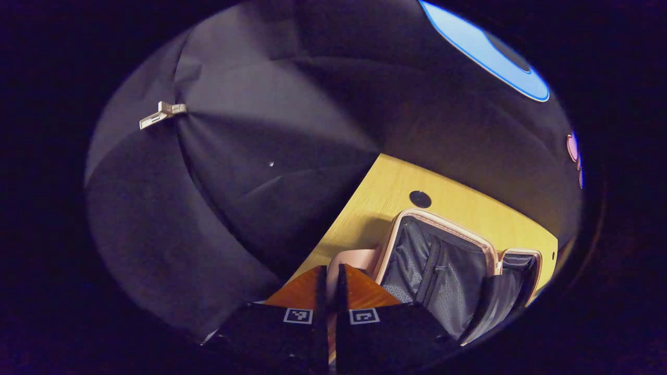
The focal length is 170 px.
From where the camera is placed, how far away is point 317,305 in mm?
75

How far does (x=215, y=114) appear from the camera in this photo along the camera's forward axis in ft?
0.806

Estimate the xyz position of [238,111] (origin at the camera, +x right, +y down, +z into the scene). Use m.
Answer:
(-0.194, -0.183, 0.267)

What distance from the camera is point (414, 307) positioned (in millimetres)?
61

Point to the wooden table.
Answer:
(375, 198)

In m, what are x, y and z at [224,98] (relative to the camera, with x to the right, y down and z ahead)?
(-0.218, -0.211, 0.234)

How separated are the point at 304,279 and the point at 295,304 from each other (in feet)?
0.118

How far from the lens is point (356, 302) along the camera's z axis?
76 mm

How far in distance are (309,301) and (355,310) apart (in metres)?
0.029

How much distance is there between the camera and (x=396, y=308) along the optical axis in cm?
6.2

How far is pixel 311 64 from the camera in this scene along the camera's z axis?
236 millimetres

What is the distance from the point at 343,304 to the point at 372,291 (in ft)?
0.080

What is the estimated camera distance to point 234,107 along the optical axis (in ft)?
0.846

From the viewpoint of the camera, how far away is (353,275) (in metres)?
0.115
